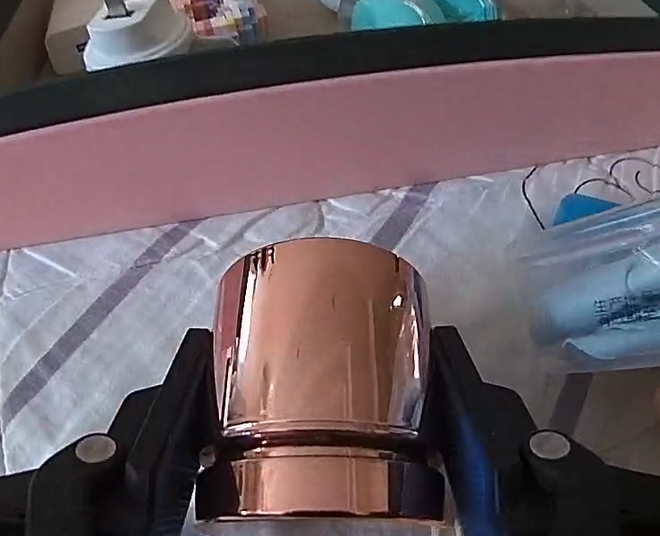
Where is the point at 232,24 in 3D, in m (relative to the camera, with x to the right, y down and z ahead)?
(-0.039, -0.096, 0.200)

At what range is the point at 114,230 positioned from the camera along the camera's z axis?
0.560 ft

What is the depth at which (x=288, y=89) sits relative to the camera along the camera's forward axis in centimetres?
14.3

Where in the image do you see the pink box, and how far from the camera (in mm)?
[329,141], 161 mm

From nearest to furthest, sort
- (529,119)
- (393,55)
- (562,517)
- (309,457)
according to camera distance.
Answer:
(562,517)
(309,457)
(393,55)
(529,119)

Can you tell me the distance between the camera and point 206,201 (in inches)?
6.68

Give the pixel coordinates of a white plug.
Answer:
(132, 25)

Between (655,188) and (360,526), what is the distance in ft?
0.54

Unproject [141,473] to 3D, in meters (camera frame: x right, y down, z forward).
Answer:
(-0.028, 0.032, 0.076)

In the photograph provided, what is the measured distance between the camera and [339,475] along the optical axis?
0.08m

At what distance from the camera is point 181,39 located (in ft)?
0.51

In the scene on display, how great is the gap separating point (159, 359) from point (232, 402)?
0.06 metres

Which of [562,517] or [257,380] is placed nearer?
[562,517]

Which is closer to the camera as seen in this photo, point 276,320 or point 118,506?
point 118,506

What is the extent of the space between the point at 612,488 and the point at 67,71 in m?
0.25

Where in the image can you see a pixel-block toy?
(222, 15)

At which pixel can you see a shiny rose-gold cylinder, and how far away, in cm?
(324, 355), 9.5 cm

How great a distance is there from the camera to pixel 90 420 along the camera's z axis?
13.1 cm

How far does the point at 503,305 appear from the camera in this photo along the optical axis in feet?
0.50

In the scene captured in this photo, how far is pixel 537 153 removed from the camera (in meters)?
0.18

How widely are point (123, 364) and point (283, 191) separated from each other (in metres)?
0.07
